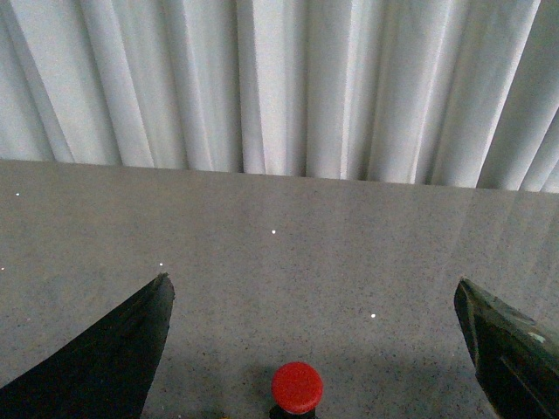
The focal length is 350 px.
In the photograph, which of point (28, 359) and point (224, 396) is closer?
point (224, 396)

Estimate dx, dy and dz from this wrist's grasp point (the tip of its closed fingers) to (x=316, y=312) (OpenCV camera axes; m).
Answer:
(0.034, 0.091, 0.301)

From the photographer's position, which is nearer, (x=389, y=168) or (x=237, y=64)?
(x=237, y=64)

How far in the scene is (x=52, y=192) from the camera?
0.672 metres

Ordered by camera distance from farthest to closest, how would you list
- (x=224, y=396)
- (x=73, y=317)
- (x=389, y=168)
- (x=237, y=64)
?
(x=389, y=168), (x=237, y=64), (x=73, y=317), (x=224, y=396)

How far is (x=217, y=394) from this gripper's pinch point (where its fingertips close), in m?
0.270

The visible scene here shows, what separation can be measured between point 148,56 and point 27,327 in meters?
0.498

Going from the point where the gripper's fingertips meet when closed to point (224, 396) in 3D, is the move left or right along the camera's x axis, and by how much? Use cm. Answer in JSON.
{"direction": "left", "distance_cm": 5.9}

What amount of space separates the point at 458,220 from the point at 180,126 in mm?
558

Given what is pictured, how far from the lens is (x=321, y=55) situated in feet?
1.922

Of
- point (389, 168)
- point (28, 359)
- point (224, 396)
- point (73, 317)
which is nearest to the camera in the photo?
point (224, 396)

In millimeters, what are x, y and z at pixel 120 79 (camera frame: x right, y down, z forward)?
(-299, -253, 650)

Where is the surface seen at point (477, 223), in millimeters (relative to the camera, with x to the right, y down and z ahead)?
(317, 15, 553)

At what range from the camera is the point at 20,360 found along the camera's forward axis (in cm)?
35.1

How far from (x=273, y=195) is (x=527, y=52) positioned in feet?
1.588

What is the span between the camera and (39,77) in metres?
0.656

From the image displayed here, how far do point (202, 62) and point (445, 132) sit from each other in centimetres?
47.5

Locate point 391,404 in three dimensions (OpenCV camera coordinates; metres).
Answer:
(0.100, 0.169, 0.308)

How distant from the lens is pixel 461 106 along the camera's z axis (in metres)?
0.620

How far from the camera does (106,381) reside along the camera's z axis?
70 millimetres

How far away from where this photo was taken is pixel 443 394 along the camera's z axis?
0.315m

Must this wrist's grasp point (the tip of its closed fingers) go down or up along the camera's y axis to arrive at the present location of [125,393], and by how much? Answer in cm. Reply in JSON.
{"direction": "down", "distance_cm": 1.9}

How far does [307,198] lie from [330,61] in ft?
0.777

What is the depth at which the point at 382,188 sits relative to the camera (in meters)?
0.666

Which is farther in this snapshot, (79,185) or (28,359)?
(79,185)

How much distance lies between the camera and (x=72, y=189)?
26.71 inches

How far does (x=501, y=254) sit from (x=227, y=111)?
20.94 inches
